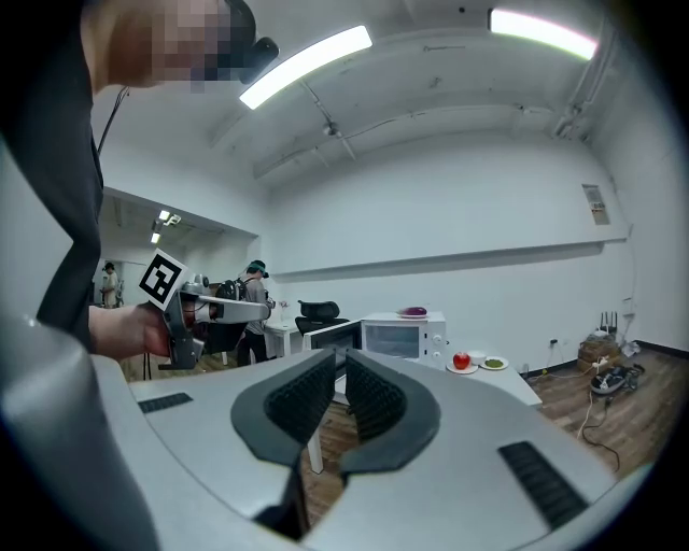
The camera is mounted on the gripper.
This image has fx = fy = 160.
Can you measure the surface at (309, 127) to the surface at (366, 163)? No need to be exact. The distance is about 3 ft.
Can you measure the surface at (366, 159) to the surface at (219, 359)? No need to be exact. The distance is about 13 ft.
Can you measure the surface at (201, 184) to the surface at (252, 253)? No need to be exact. The distance is about 4 ft.
